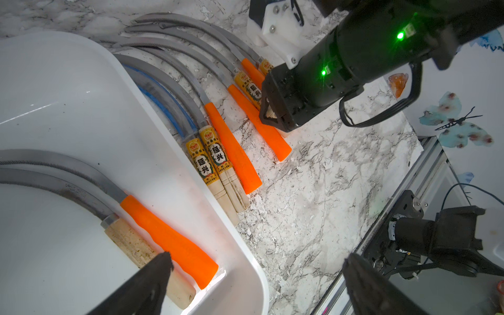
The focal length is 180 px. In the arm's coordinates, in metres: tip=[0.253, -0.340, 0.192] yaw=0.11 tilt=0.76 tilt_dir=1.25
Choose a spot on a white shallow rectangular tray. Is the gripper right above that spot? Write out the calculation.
White shallow rectangular tray: at (76, 109)
Where the gripper would land: (208, 222)
Error right in the image ≈ -0.170 m
Error up in the image ≈ 0.133 m
Image right, in the arm's axes = (cos(yaw), sin(yaw)) = (cos(0.11), sin(0.11)) = (0.994, 0.110)
Image up, in the arm's axes = (-sin(yaw), cos(yaw)) = (-0.110, 0.994)
Move = error right · image right + error up · image up = -0.170 · (0.994, 0.110) + 0.133 · (-0.110, 0.994) = (-0.184, 0.114) m
Goal = tip + move = (0.253, -0.340) + (-0.184, 0.114) = (0.069, -0.226) m
Distance to move = √((-0.184)² + 0.114²) = 0.216 m
Lined up (within 0.02 m)? 0.216 ≥ 0.02, so no
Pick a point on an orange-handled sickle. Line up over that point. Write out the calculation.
Orange-handled sickle: at (193, 259)
Where the gripper would land: (208, 222)
Error right in the image ≈ -0.020 m
Error up in the image ≈ -0.042 m
Image right, in the arm's axes = (cos(yaw), sin(yaw)) = (cos(0.11), sin(0.11)) = (0.994, 0.110)
Image up, in the arm's axes = (-sin(yaw), cos(yaw)) = (-0.110, 0.994)
Move = error right · image right + error up · image up = -0.020 · (0.994, 0.110) + (-0.042) · (-0.110, 0.994) = (-0.015, -0.044) m
Goal = tip + move = (0.253, -0.340) + (-0.015, -0.044) = (0.238, -0.384) m
Distance to move = √((-0.015)² + (-0.044)²) = 0.046 m
Already lined up (within 0.02 m)? 0.046 ≥ 0.02, so no
